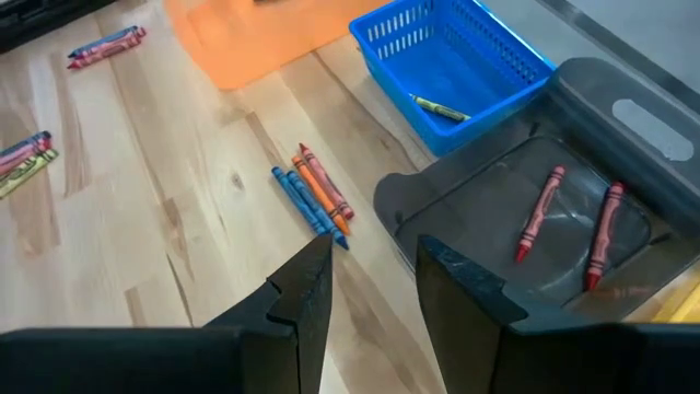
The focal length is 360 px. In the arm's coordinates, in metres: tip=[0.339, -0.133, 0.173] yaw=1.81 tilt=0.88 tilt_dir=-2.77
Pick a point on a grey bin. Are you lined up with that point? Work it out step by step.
Grey bin: pixel (613, 174)
Spot straight below the gripper: (401, 334)
Offset right in the image: about 0.177 m
Offset up in the image: about 0.114 m
Image right, in the arm's axes = (cos(yaw), sin(yaw)) = (cos(1.81), sin(1.81)) = (-0.237, 0.972)
Image up, in the arm's axes = (-sin(yaw), cos(yaw)) = (-0.972, -0.237)
Move = offset right * image right + offset up * image up = 0.177 * (-0.237, 0.972) + 0.114 * (-0.972, -0.237) = (-0.153, 0.145) m
New position = tip + move = (0.339, -0.133) + (-0.153, 0.145) = (0.186, 0.012) m
Length of the move = sqrt((-0.153)^2 + 0.145^2) = 0.211 m
Lined up (within 0.02 m)? 0.211 >= 0.02, so no
